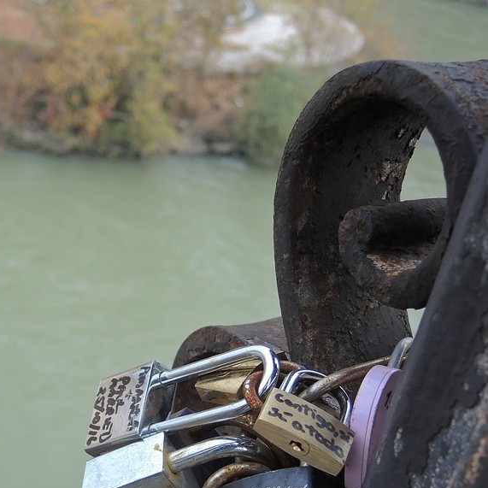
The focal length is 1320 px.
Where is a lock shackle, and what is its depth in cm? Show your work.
Pixel: (210, 367)
Edge pixels: (140, 433), (275, 355)
Size in the image = sqrt((275 - 140)**2 + (433 - 355)**2) = 156 px
True size ~ 6.5 cm
Distance from the camera = focal length * true size / size in the image = 1320 * 6.5 / 156 = 55.0 cm
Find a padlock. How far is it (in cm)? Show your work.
Pixel: (155, 396)
Edge pixels: (90, 425), (278, 361)
Size in the image = sqrt((278 - 90)**2 + (425 - 361)**2) = 199 px
True size ~ 8.6 cm
Distance from the camera = focal length * true size / size in the image = 1320 * 8.6 / 199 = 57.0 cm
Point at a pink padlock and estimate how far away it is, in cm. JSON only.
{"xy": [372, 414], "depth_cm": 49.9}
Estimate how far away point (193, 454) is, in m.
0.538
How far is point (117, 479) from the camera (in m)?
0.542
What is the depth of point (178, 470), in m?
0.542
